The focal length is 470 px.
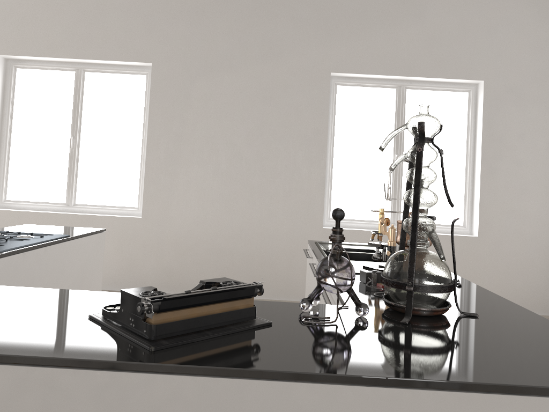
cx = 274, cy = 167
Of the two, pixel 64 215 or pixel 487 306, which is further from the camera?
pixel 64 215

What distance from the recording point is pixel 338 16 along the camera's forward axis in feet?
17.8

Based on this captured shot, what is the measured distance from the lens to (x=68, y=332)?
1100 millimetres

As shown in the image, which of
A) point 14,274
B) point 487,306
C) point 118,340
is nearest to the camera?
point 118,340

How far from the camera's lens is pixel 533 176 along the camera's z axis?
535 centimetres

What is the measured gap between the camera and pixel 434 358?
3.50 ft

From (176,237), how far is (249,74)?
6.67 feet

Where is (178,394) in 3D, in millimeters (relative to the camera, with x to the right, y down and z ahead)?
(-191, 448, 940)

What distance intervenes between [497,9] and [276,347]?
18.1 ft

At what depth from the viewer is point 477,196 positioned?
5387 millimetres

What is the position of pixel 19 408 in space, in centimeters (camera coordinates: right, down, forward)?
(-51, 48, 94)

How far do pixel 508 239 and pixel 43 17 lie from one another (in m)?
5.87

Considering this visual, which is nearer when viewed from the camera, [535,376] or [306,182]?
[535,376]

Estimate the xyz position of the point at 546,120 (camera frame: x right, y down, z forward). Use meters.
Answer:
(3.08, -0.53, 5.37)

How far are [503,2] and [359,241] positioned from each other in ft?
10.4

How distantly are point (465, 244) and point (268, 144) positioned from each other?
2.48 meters

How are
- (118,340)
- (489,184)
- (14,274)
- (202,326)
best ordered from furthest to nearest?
(489,184) → (14,274) → (202,326) → (118,340)

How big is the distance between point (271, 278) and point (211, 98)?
214 centimetres

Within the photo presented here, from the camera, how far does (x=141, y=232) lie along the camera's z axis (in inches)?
211

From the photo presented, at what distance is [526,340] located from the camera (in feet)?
4.07

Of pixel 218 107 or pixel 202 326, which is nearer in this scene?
pixel 202 326

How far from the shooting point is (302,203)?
17.6ft

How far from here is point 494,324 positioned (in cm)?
138
